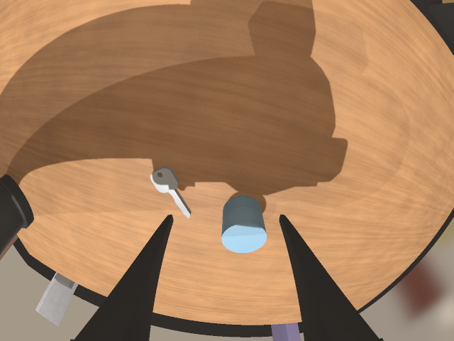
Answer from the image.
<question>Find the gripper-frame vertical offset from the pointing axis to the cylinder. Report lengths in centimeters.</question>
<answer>Down: 0.4 centimeters.</answer>
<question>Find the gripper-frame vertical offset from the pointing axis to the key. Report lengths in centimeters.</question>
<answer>Up: 0.8 centimeters.</answer>
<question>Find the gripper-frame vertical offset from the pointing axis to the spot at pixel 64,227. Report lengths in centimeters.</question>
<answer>Down: 6.5 centimeters.</answer>
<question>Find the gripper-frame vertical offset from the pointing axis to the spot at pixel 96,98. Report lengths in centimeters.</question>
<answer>Up: 7.7 centimeters.</answer>
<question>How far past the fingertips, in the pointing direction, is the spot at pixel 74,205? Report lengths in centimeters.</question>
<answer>About 3.0 centimeters.</answer>
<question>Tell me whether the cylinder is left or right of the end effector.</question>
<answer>Right.</answer>
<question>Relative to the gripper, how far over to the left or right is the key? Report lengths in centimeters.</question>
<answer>Left: 4.2 centimeters.</answer>
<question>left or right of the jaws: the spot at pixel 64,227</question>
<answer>Left.</answer>
